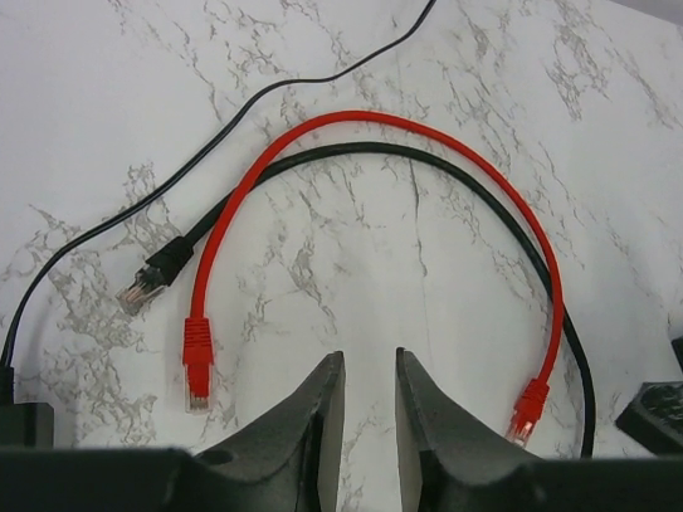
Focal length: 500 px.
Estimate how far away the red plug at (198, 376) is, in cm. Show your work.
Actual size ≈ 4.3 cm
Edges: (198, 318), (198, 411)
Size in the image = 411 - 318 = 93 px
Distance from the camera = focal length · actual size / size in the image = 500 · 4.3 / 93 = 23.1 cm
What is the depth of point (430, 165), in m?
0.315
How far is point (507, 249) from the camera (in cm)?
32.1
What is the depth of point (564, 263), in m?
0.337
